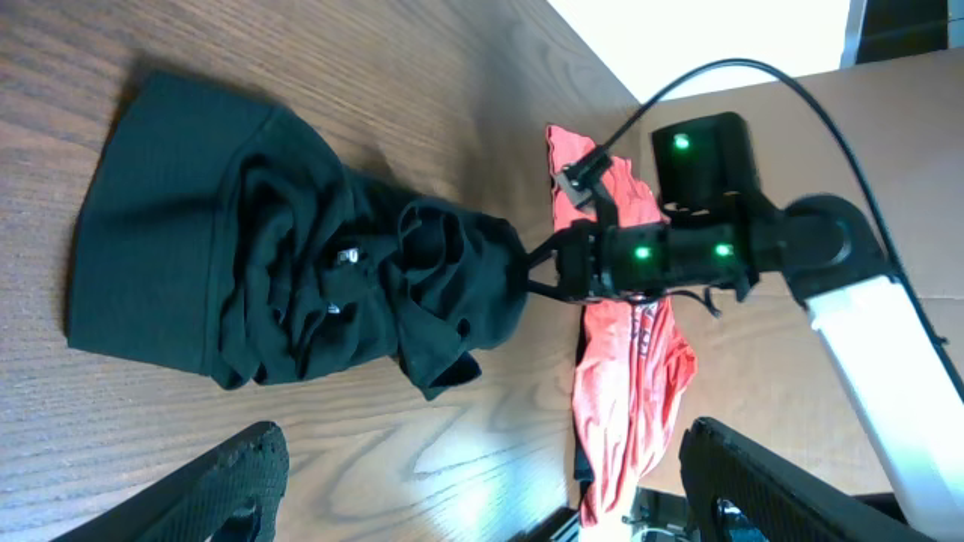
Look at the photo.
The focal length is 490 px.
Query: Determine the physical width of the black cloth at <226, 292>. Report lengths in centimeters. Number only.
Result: 16.1
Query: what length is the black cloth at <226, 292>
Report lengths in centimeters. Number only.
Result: 32.8
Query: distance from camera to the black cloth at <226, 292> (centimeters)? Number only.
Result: 28.3
